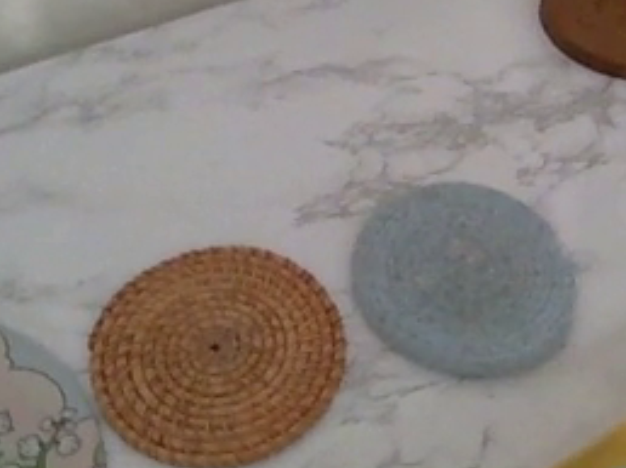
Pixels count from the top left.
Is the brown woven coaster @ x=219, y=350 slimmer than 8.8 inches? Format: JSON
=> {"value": true}
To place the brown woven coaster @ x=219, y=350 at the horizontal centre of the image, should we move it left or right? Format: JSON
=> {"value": "right"}
